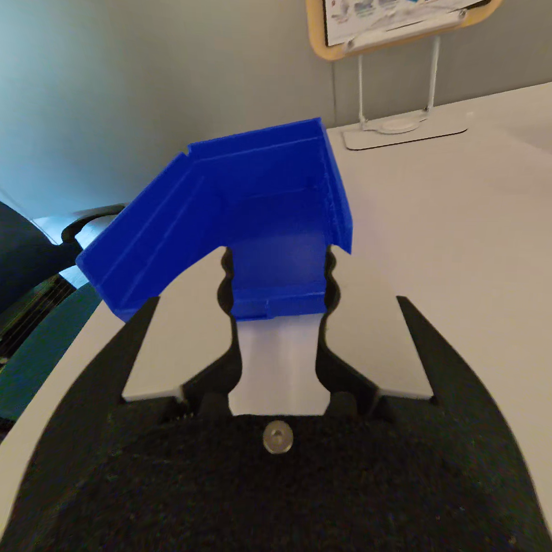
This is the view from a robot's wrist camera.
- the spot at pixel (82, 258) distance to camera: 19.7 cm
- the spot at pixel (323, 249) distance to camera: 29.7 cm
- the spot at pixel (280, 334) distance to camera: 22.9 cm
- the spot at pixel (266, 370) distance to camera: 20.8 cm
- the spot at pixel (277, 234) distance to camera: 33.8 cm
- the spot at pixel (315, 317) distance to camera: 23.4 cm
